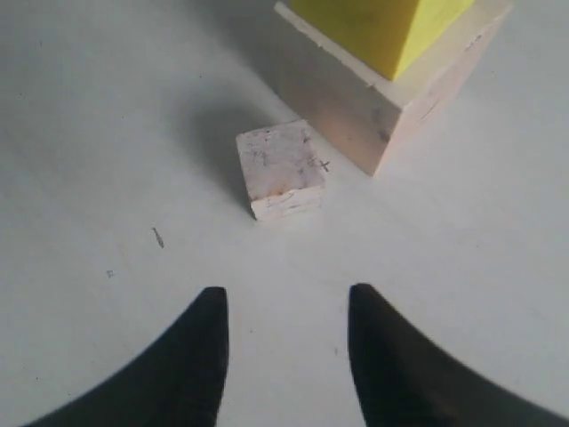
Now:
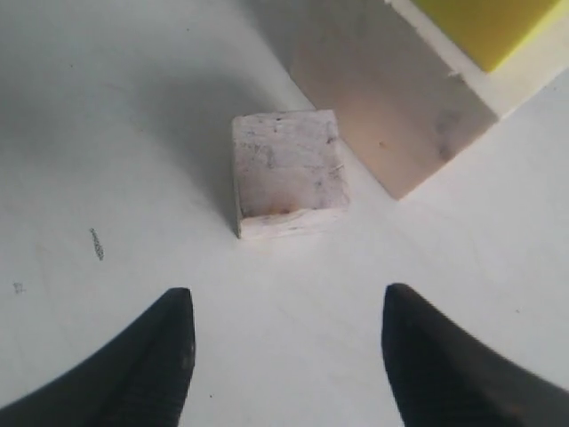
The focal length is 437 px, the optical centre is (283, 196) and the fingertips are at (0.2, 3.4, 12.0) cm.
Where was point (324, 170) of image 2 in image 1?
[303, 161]
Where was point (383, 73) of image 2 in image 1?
[332, 88]
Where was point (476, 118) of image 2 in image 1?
[391, 111]
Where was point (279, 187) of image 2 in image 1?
[273, 177]
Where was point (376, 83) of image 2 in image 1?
[330, 95]
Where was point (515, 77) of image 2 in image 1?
[413, 79]
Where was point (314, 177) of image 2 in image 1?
[297, 167]
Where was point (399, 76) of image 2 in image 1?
[341, 90]
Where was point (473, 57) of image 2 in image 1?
[380, 72]
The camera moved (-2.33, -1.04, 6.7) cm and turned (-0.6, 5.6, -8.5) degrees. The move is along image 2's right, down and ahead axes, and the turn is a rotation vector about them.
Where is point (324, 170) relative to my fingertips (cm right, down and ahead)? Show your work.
Match in image 1: (303, 161)
Lens distortion: small
With the camera's turn undone = (303, 161) rotated by (0.6, -5.6, 8.5) degrees = (266, 157)
Disparity in x = 266 - 324 = -58 px
Pixels from centre = 266 - 283 = -17 px
Depth = (focal length × move right - pixels from centre × move ahead) / disparity = (437 × (-2.33) - (-17) × 6.7) / (-58) = (-1018.21 - (-113.9)) / (-58) = -904.31 / (-58) = 15.6 cm
Right of the camera = (x - centre x) × depth / focal length = (324 - 283) × 15.6 / 437 = 1.5 cm
Down from the camera = (y - centre y) × depth / focal length = (170 - 196) × 15.6 / 437 = -0.9 cm
From the fingertips = (right, down, depth) - fingertips = (1.5, -0.9, 15.6) - (0.2, 3.4, 12.0) = (1.3, -4.3, 3.6) cm
Between the fingers? no
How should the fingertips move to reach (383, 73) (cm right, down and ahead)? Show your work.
Match in image 1: (332, 88)
Lens distortion: small
With the camera's turn undone = (332, 88) rotated by (0.6, -5.6, 8.5) degrees = (305, 89)
Disparity in x = 305 - 383 = -78 px
Pixels from centre = 305 - 283 = 22 px
Depth = (focal length × move right - pixels from centre × move ahead) / disparity = (437 × (-2.33) - 22 × 6.7) / (-78) = (-1018.21 - 147.4) / (-78) = -1165.61 / (-78) = 14.9 cm
Right of the camera = (x - centre x) × depth / focal length = (383 - 283) × 14.9 / 437 = 3.4 cm
Down from the camera = (y - centre y) × depth / focal length = (73 - 196) × 14.9 / 437 = -4.2 cm
From the fingertips = (right, down, depth) - fingertips = (3.4, -4.2, 14.9) - (0.2, 3.4, 12.0) = (3.2, -7.6, 2.9) cm
Between the fingers? no
